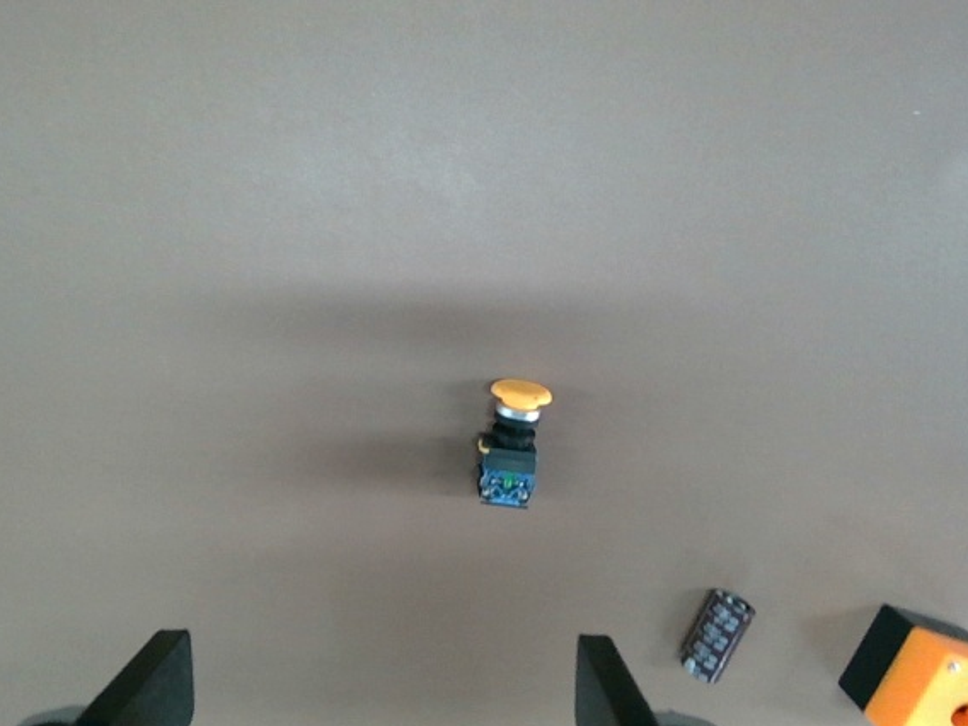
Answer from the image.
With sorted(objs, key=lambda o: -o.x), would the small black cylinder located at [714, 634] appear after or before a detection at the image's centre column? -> before
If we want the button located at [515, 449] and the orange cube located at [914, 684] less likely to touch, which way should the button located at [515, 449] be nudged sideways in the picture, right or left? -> left
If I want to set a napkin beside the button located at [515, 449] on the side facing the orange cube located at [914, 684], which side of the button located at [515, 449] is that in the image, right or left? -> right
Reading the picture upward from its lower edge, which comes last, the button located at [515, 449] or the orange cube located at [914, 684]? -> the button
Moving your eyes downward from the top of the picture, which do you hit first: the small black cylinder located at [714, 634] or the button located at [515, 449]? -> the button
